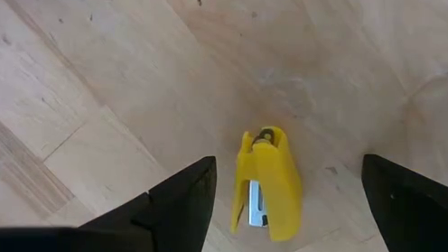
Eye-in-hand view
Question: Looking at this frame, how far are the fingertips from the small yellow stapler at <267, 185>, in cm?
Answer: 1.5

